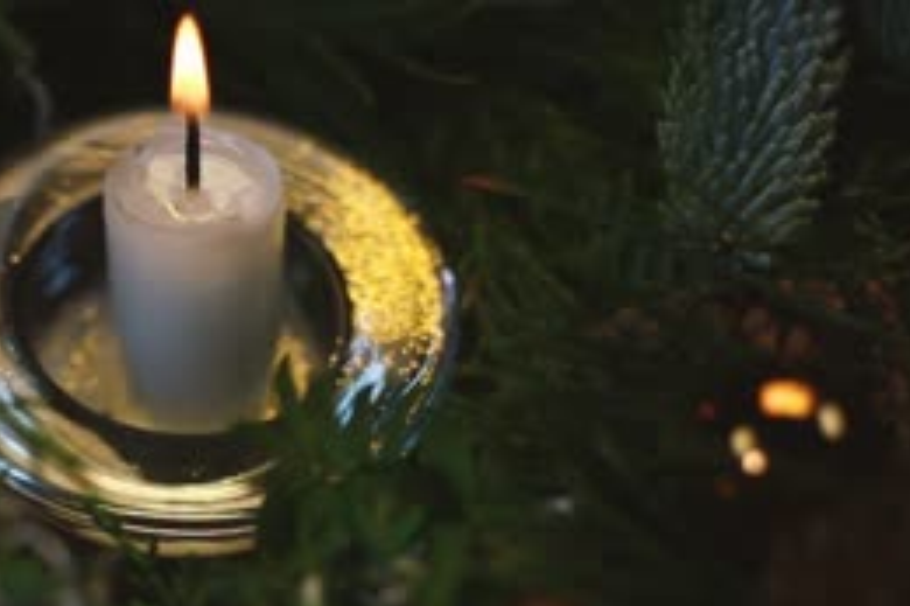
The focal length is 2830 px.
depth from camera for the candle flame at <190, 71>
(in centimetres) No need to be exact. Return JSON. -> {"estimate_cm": 64}
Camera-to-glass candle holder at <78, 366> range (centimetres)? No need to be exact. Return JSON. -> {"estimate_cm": 71}
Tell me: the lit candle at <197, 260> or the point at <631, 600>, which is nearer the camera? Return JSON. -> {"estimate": "point at <631, 600>"}
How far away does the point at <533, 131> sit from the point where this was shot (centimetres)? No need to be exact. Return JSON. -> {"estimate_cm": 72}
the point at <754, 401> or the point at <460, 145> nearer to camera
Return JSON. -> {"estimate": "point at <754, 401>"}
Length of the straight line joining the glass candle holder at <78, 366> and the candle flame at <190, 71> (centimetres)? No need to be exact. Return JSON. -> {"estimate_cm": 9}
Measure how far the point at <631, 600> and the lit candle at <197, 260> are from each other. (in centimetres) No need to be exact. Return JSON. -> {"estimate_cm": 14}
